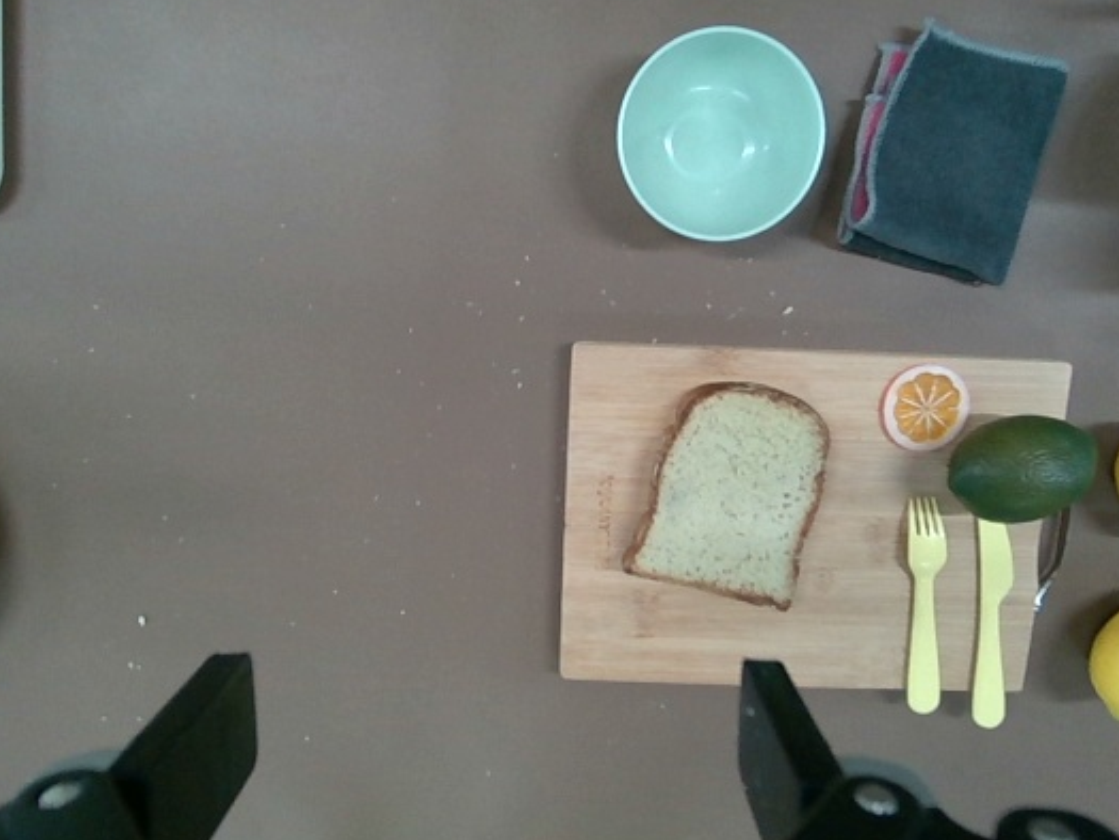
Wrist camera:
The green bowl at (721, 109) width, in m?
That'd be about 0.117 m.
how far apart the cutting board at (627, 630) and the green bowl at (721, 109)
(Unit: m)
It comes to 0.350 m.
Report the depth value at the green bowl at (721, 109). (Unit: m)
It's about 0.505 m away.
